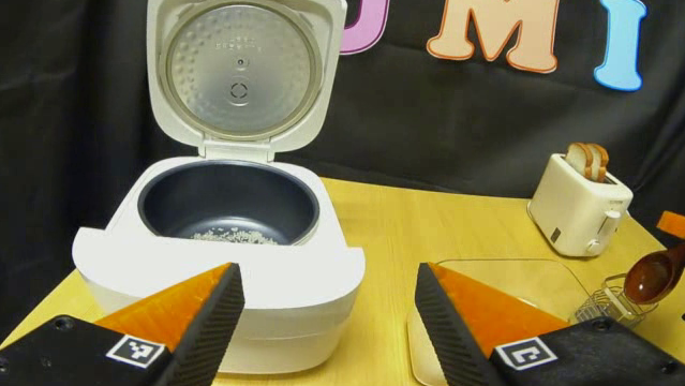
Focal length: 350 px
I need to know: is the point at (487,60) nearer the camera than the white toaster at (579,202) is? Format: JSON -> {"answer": false}
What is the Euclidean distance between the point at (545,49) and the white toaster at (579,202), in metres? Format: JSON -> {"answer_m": 0.450}
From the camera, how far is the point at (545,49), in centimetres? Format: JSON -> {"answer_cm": 68.0}
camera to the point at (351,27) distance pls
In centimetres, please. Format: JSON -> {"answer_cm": 70.5}
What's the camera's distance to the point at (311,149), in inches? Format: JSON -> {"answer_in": 33.6}
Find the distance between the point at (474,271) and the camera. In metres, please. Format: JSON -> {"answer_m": 0.530}
